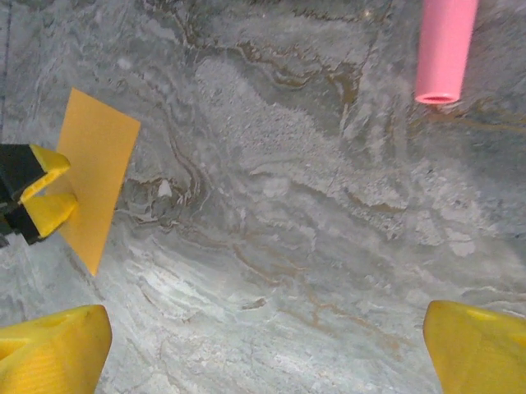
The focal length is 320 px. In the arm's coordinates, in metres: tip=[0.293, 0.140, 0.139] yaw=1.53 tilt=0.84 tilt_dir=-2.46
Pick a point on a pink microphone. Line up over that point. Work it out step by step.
Pink microphone: at (448, 22)
Going straight down, the gripper lands at: (388, 279)
Gap right in the picture ≈ 0.047 m
Gap up in the picture ≈ 0.129 m
Picture right, in the arm's axes = (cos(yaw), sin(yaw)) = (cos(1.53), sin(1.53)) = (0.041, 0.999)
Picture up, in the arm's axes = (-sin(yaw), cos(yaw)) = (-0.999, 0.041)
Move = gap right × picture right + gap up × picture up = 0.047 × (0.041, 0.999) + 0.129 × (-0.999, 0.041) = (-0.127, 0.052) m
New position = tip + move = (0.293, 0.140) + (-0.127, 0.052) = (0.166, 0.192) m
Length of the move = √((-0.127)² + 0.052²) = 0.137 m
Already lined up (within 0.02 m)? 0.137 ≥ 0.02, so no
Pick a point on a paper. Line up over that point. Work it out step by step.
Paper: at (99, 135)
Going straight down, the gripper lands at: (388, 279)
Gap right in the picture ≈ -0.338 m
Gap up in the picture ≈ 0.162 m
Picture right, in the arm's axes = (cos(yaw), sin(yaw)) = (cos(1.53), sin(1.53)) = (0.041, 0.999)
Picture up, in the arm's axes = (-sin(yaw), cos(yaw)) = (-0.999, 0.041)
Move = gap right × picture right + gap up × picture up = -0.338 × (0.041, 0.999) + 0.162 × (-0.999, 0.041) = (-0.176, -0.331) m
New position = tip + move = (0.293, 0.140) + (-0.176, -0.331) = (0.117, -0.191) m
Length of the move = √((-0.176)² + (-0.331)²) = 0.375 m
Already lined up (within 0.02 m)? 0.375 ≥ 0.02, so no
